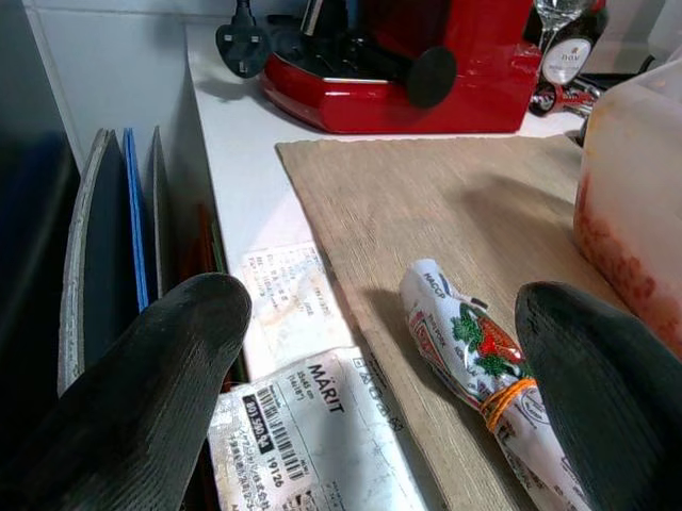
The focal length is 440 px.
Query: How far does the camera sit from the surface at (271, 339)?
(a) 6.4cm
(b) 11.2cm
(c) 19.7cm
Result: (c)
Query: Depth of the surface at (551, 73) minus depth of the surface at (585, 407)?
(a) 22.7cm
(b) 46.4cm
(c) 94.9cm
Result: (b)
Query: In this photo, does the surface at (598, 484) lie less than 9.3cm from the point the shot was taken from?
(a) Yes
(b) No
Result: (a)
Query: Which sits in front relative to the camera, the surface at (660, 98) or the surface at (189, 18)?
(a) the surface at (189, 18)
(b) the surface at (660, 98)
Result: (b)
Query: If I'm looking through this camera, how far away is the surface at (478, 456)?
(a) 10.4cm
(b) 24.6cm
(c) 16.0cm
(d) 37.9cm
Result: (c)
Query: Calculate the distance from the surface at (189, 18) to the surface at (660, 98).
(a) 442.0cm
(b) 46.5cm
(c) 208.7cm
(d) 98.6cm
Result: (b)
